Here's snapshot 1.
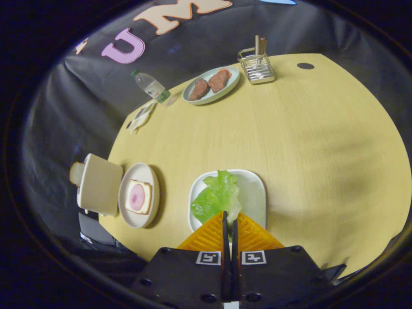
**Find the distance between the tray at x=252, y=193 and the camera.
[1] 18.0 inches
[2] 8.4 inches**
[2]

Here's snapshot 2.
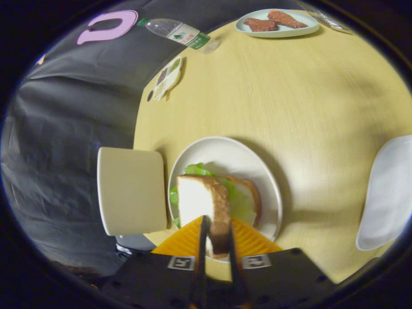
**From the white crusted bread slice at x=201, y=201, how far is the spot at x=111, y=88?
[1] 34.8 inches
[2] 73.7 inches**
[1]

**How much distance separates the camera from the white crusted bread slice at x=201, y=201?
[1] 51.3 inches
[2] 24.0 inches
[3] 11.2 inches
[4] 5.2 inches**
[4]

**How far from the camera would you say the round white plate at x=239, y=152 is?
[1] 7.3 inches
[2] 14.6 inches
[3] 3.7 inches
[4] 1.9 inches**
[1]

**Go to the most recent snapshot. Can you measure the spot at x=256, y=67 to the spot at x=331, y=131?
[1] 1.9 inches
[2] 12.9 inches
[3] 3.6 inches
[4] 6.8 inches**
[4]

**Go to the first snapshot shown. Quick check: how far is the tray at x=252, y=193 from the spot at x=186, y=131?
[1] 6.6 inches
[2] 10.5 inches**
[2]

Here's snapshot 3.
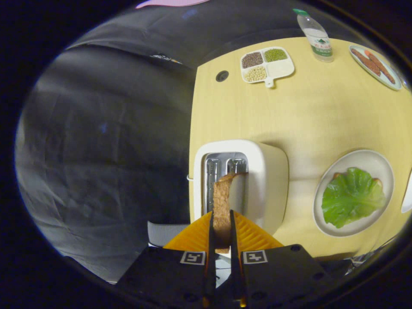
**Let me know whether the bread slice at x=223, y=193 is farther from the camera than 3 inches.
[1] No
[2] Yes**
[2]

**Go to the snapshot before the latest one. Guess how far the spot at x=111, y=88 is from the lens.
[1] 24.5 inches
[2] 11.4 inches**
[1]

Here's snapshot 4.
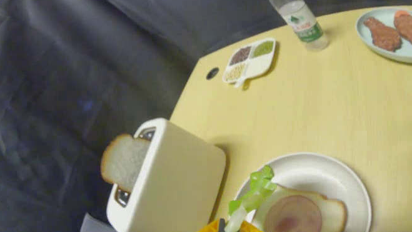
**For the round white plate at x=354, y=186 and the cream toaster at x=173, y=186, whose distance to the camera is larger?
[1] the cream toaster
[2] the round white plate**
[1]

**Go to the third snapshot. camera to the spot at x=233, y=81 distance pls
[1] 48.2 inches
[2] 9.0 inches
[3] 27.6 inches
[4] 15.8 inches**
[4]

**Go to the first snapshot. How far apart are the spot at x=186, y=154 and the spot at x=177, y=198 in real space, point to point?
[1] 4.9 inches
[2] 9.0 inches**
[1]

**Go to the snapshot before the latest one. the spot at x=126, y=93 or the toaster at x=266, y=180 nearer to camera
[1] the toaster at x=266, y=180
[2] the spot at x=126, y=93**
[1]

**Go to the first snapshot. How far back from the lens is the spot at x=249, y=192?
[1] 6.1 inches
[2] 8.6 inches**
[2]

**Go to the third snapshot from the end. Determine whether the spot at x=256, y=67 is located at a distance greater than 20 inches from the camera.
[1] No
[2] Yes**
[1]

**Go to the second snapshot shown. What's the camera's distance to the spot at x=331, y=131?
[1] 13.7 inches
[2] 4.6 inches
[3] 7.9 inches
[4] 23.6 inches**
[2]

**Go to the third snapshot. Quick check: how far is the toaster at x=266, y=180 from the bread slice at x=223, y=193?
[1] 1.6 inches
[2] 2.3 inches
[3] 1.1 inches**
[2]

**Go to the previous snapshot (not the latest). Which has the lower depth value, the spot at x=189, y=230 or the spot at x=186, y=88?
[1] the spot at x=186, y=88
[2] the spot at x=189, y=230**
[2]

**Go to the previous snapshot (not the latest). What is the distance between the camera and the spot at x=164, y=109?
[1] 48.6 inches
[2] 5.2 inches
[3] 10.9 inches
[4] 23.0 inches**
[4]

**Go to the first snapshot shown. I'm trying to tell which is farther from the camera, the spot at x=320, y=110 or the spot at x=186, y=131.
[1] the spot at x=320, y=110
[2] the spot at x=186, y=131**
[2]

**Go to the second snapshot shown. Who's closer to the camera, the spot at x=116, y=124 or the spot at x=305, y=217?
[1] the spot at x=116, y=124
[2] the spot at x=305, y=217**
[2]

